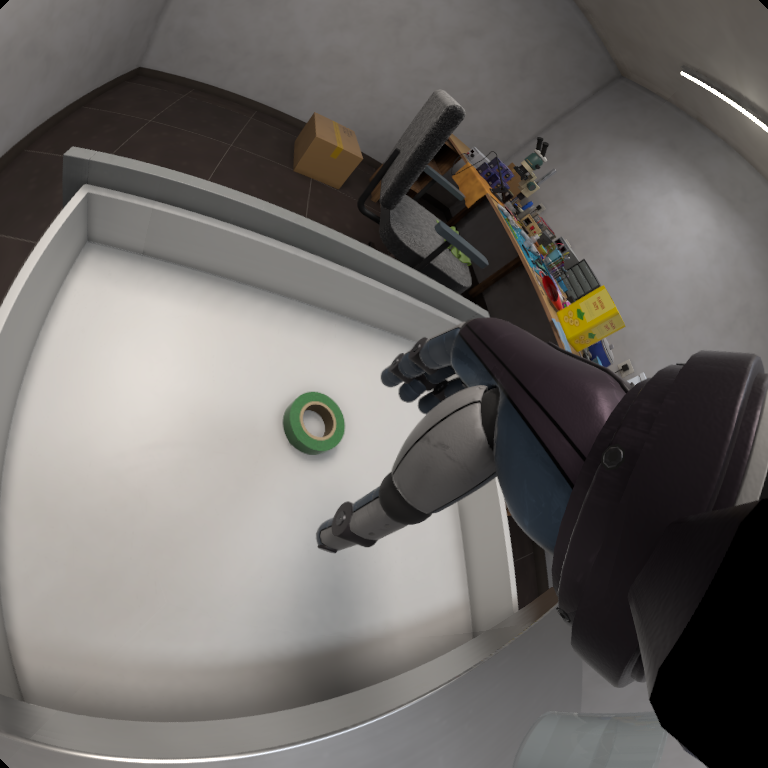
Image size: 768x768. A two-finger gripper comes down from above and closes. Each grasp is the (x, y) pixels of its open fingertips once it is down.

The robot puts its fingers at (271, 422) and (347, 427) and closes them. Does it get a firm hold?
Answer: Yes

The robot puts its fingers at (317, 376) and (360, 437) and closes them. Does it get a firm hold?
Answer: No

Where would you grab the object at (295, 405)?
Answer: [[289, 391], [334, 458]]

